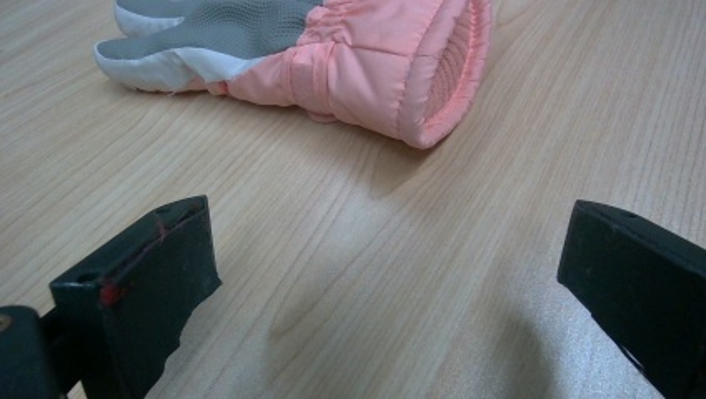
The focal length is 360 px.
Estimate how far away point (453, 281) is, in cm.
11.3
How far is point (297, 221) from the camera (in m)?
0.13
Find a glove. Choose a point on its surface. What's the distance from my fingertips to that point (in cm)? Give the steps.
Where the fingertips would meet: at (385, 220), depth ≈ 11.2 cm
Glove: at (372, 62), depth ≈ 12.8 cm
Forward = object depth - fingertip depth = 12.8 - 11.2 = 1.6 cm
Right of the fingertips ≈ -0.3 cm
Down from the fingertips ≈ -5.5 cm
Total distance = sqrt(forward^2 + right^2 + down^2) = sqrt(1.6^2 + (-0.3)^2 + (-5.5)^2) = 5.7 cm
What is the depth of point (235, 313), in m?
0.12
